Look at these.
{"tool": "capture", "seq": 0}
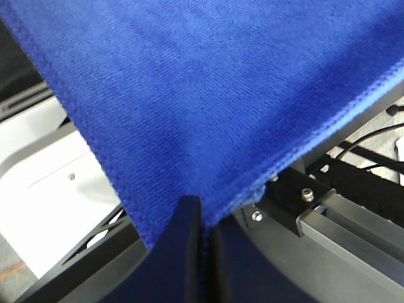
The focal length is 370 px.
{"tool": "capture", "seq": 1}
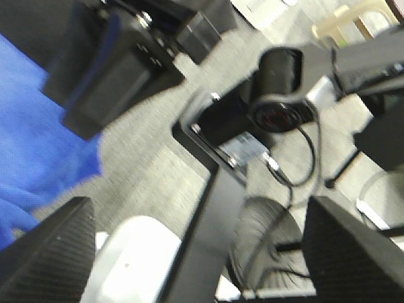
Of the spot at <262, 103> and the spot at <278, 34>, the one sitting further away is the spot at <278, 34>.
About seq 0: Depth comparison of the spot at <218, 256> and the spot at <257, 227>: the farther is the spot at <257, 227>.
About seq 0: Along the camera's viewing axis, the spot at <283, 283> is 7.4 cm out.
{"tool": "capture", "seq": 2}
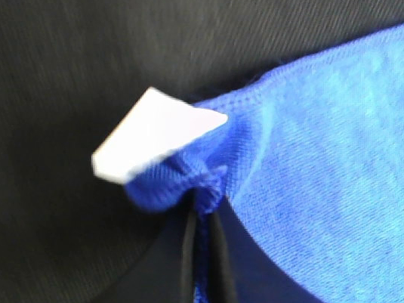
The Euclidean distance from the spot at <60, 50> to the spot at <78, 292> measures 8.0 cm.
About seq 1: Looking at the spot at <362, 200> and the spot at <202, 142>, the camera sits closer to the spot at <202, 142>.
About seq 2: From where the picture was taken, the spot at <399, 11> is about 17.0 cm away.
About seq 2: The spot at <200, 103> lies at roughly 13.8 cm from the camera.
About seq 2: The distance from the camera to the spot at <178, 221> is 9.9 cm.
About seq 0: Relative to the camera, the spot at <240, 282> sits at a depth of 7.4 cm.
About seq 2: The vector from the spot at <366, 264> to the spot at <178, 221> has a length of 10.7 cm.
